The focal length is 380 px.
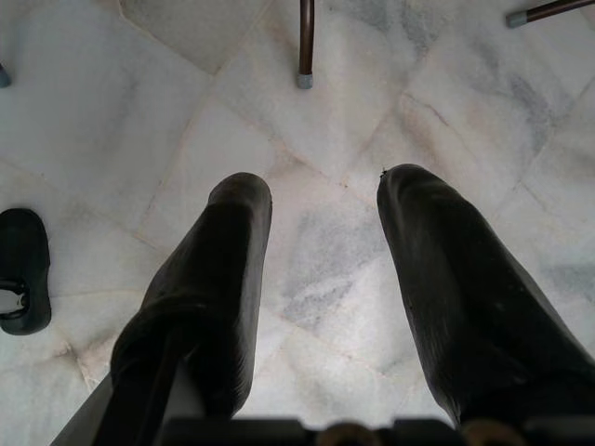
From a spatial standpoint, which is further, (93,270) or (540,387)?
(93,270)

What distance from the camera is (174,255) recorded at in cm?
7.6

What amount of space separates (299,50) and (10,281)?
0.576 metres

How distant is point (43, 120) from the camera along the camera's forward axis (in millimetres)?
594

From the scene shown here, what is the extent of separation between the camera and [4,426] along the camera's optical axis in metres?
0.609

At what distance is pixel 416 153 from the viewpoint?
68.2 centimetres

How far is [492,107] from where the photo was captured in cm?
70.1

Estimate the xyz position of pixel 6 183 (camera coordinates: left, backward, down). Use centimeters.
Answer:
(46.7, -59.2, -5.3)

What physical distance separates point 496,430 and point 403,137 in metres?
0.661

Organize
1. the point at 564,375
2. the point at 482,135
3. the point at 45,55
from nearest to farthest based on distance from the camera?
the point at 564,375
the point at 45,55
the point at 482,135

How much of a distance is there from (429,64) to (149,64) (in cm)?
49.2

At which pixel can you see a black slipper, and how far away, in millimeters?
(23, 269), 575 millimeters

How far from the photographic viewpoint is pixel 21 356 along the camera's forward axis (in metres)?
0.607

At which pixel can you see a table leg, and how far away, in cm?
(305, 41), 58.4 cm

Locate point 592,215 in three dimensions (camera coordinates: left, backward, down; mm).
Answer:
(-584, -739, -4)

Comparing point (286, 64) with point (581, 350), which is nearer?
point (581, 350)

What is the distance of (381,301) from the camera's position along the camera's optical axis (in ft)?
2.232

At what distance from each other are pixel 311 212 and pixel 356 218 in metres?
0.082

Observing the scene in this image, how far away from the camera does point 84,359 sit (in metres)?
0.619
